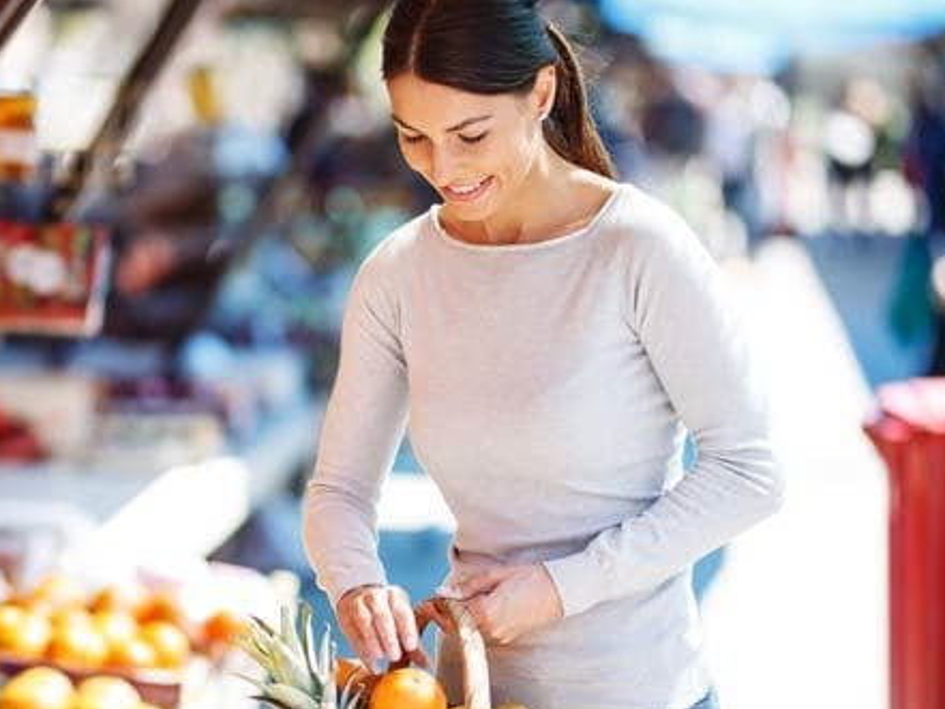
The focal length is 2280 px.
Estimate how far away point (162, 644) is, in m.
6.287
